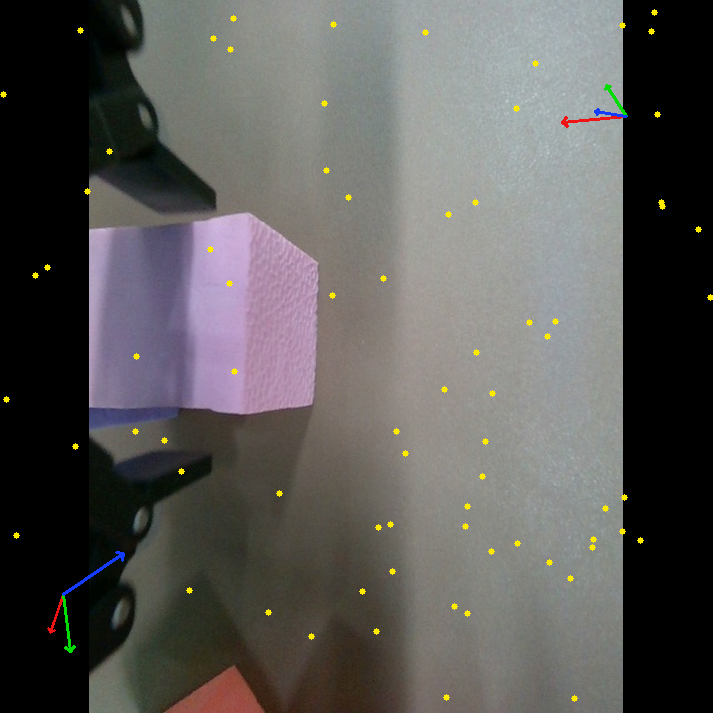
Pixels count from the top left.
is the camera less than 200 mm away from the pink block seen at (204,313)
Yes.
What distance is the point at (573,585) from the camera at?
Measured from the camera, the point at (573,585) is 146 mm away.
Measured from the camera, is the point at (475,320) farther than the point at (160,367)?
Yes.
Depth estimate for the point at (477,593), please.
The camera sees the point at (477,593) at a depth of 154 mm.
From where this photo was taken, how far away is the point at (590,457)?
Looking through the camera, the point at (590,457) is about 146 mm away.
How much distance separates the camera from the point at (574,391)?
The distance between the lens and the point at (574,391) is 148 mm.
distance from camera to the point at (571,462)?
The point at (571,462) sits 147 mm from the camera.
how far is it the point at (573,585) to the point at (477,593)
The point at (573,585) and the point at (477,593) are 32 mm apart.
